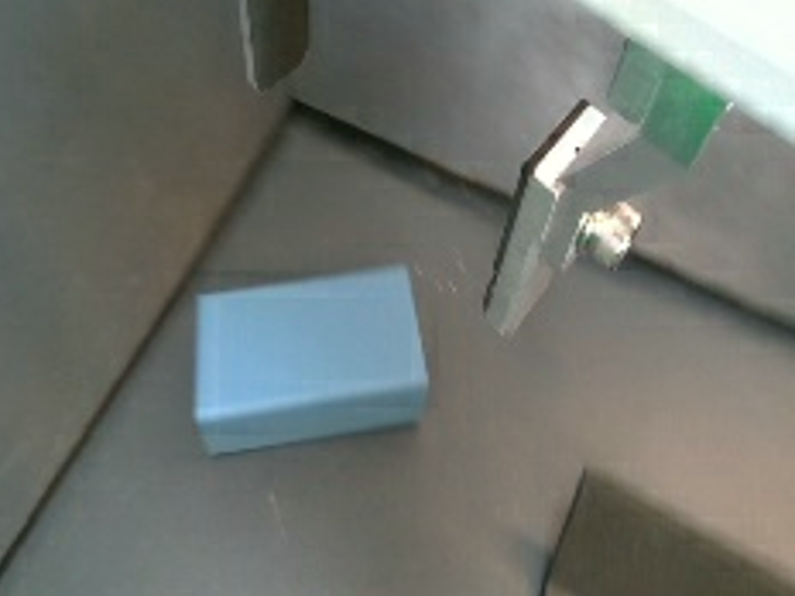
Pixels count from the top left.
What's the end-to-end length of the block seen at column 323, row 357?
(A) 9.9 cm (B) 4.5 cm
A
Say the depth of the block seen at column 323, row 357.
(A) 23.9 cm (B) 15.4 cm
A
